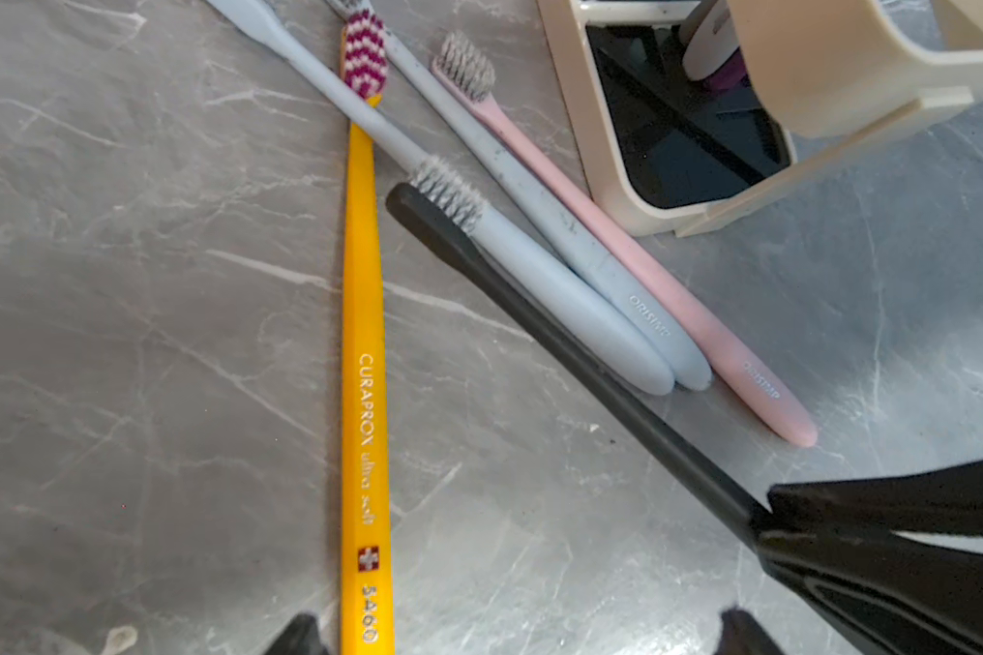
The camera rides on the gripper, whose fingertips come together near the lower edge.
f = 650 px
Measured sideways from the fingers, the position of the black toothbrush near [716, 490] is 2 inches to the right.
Of the pink toothbrush near [464, 70] and the yellow toothbrush near [368, 642], the fingers are closer to the yellow toothbrush.
In camera coordinates, the black toothbrush near [716, 490] has a depth of 6 inches.
